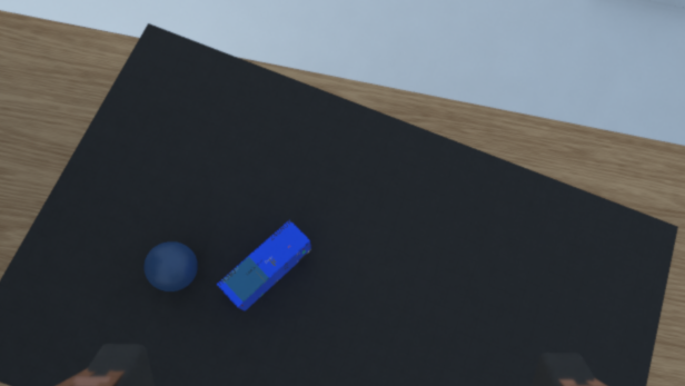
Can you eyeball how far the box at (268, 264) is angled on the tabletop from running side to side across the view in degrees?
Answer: 44
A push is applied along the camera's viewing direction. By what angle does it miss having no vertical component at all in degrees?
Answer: 71
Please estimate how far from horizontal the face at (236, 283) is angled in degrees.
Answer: 0
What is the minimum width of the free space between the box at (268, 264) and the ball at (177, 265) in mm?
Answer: 23
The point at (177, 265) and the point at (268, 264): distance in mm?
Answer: 69
